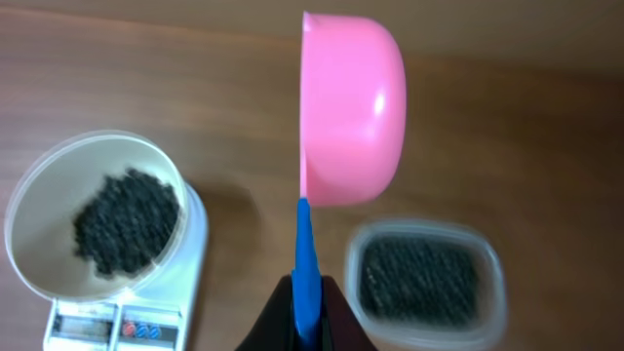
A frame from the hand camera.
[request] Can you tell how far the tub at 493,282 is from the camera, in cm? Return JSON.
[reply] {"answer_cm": 33}
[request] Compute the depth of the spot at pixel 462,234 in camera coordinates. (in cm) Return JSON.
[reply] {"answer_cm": 34}
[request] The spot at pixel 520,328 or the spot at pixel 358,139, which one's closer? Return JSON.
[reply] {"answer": "spot at pixel 358,139"}
